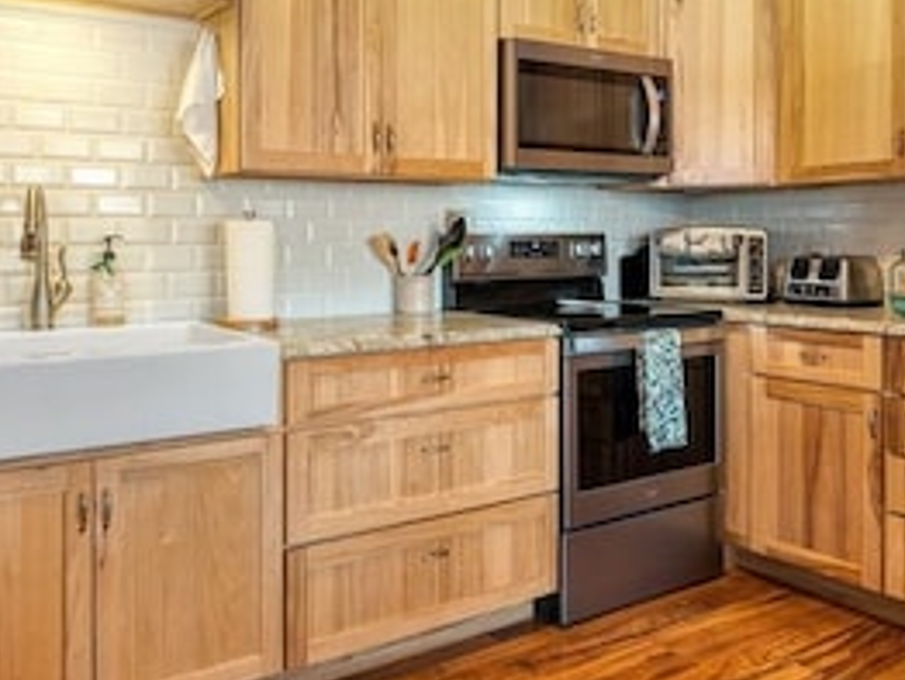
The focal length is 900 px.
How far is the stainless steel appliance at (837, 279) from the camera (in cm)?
322.7
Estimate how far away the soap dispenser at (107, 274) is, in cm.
247.9
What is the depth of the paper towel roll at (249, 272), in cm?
262.1
